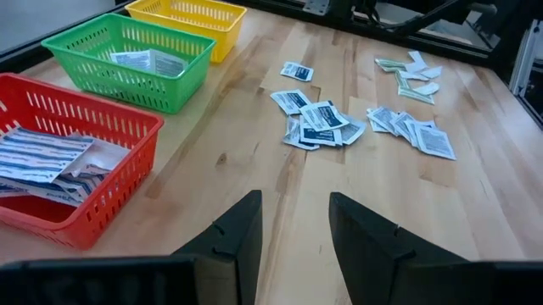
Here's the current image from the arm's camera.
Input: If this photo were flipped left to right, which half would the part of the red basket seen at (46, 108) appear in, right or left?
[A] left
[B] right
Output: [B] right
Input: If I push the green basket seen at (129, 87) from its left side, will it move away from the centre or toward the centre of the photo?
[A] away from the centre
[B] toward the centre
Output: [B] toward the centre
